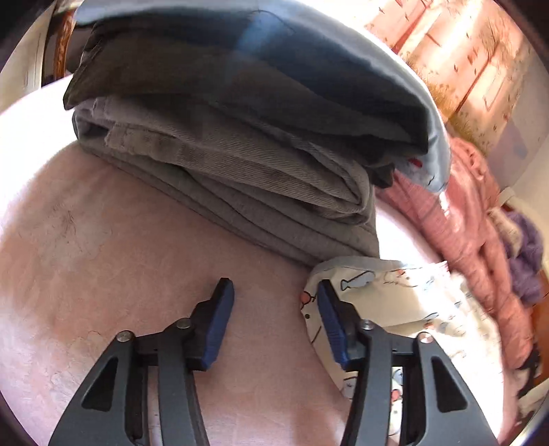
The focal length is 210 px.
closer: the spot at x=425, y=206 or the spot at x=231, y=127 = spot at x=231, y=127
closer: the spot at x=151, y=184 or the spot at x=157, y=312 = spot at x=157, y=312
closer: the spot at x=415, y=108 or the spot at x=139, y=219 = spot at x=415, y=108
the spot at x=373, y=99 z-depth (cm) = 8.5
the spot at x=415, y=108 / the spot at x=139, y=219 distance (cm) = 17.9
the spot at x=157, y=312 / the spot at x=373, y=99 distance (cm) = 15.7
